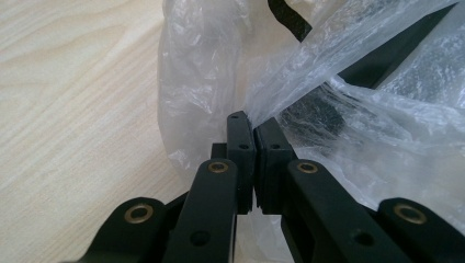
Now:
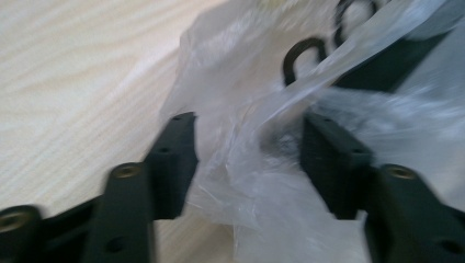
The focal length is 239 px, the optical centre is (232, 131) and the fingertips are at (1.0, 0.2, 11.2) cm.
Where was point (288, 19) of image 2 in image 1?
out of view
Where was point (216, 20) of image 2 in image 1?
out of view
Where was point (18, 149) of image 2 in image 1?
[4, 122]
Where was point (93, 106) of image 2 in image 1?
[81, 78]
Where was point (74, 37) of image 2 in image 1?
[60, 8]
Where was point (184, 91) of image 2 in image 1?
[174, 58]
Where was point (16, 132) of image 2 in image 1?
[3, 104]
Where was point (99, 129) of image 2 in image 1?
[87, 101]
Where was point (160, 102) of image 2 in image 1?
[151, 71]
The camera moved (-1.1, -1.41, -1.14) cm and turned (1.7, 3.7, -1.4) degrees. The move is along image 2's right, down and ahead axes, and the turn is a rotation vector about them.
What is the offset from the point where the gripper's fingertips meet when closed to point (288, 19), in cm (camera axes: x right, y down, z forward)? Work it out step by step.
In image 1: out of view, so can't triangulate
Estimated depth ≈ 17.8 cm
Right of the camera ≈ 4.2 cm
Down from the camera ≈ -8.5 cm
Offset = (right, down, depth) − fingertips = (4.2, -8.5, 17.8) − (1.0, 0.2, 11.2) = (3.2, -8.7, 6.6) cm
Between the fingers? no
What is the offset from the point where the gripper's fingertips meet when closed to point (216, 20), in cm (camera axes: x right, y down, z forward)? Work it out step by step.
In image 1: out of view, so can't triangulate
Estimated depth ≈ 17.4 cm
Right of the camera = (x − centre x) × depth / focal length = (216 − 232) × 17.4 / 239 = -1.2 cm
Down from the camera = (y − centre y) × depth / focal length = (20 − 131) × 17.4 / 239 = -8.1 cm
Offset = (right, down, depth) − fingertips = (-1.2, -8.1, 17.4) − (1.0, 0.2, 11.2) = (-2.2, -8.3, 6.2) cm
Between the fingers? no
